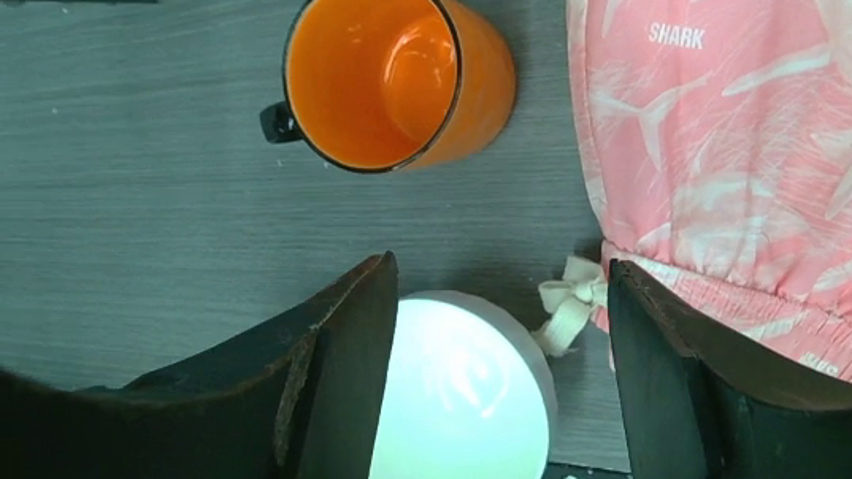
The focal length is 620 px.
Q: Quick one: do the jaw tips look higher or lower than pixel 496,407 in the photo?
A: Higher.
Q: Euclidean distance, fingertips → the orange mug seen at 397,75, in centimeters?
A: 22.8
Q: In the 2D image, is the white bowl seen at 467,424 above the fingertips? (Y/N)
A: N.
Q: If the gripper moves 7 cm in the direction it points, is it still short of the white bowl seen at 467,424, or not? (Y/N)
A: N.
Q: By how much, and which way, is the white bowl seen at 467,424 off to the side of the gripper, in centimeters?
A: 1.9 left
